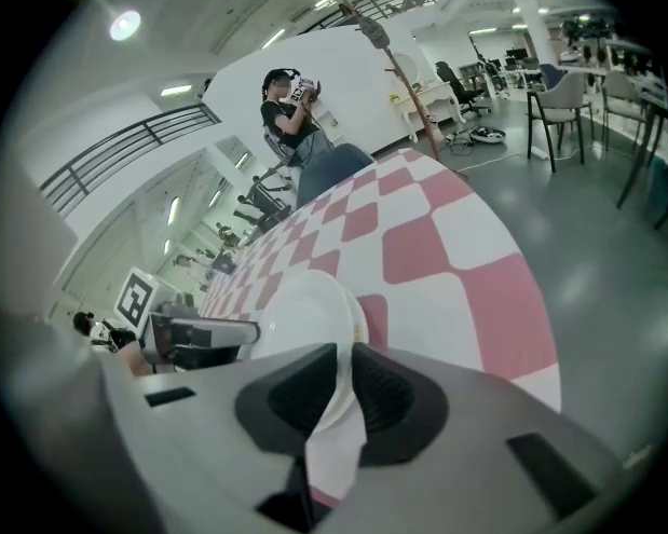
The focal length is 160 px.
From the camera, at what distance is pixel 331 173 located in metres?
0.586

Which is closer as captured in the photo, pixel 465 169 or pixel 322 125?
pixel 465 169

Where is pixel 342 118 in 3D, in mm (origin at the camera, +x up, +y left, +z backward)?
(2732, -119, -2355)

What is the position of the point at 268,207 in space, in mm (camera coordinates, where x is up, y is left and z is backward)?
(1011, 1136, -2614)

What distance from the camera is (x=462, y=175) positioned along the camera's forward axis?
1117mm

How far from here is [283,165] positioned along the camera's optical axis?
290.8 cm

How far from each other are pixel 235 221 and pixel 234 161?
6.258 feet

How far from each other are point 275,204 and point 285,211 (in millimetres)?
304

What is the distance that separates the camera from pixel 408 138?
2.421 m

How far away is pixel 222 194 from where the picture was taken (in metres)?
4.443

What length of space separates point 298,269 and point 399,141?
3.524 metres

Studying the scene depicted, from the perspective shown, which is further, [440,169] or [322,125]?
[322,125]

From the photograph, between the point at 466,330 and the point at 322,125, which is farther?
the point at 322,125

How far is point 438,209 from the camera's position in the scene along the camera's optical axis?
0.531 feet

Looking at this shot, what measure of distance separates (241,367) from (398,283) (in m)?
0.135

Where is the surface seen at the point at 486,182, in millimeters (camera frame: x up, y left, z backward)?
(701, -1255, -937)

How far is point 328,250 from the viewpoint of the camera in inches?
10.19

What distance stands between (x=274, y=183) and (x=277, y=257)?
2752 mm

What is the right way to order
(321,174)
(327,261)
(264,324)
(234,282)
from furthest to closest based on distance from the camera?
(321,174) > (234,282) > (327,261) > (264,324)

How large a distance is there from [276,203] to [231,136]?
2.285m

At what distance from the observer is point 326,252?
0.259 metres

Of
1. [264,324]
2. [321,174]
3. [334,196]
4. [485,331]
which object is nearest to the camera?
[485,331]

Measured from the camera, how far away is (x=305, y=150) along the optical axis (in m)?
1.101
